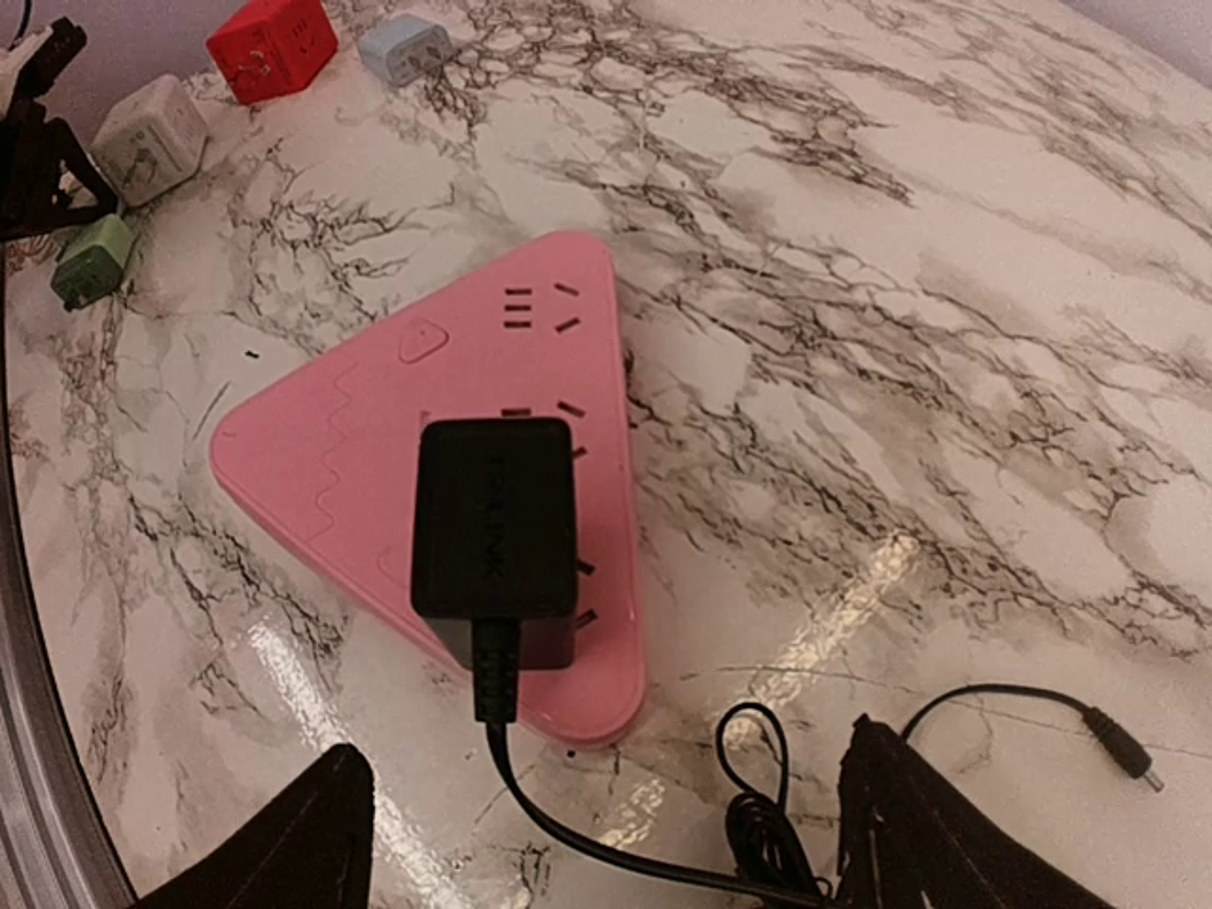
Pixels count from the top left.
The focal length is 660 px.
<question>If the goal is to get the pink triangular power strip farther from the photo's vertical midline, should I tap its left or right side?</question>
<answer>Right.</answer>
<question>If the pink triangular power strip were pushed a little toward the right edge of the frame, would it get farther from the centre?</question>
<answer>No.</answer>
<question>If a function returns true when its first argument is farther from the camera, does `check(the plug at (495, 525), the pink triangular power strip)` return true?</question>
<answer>No.</answer>
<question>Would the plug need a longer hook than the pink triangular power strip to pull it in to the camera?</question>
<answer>No.</answer>
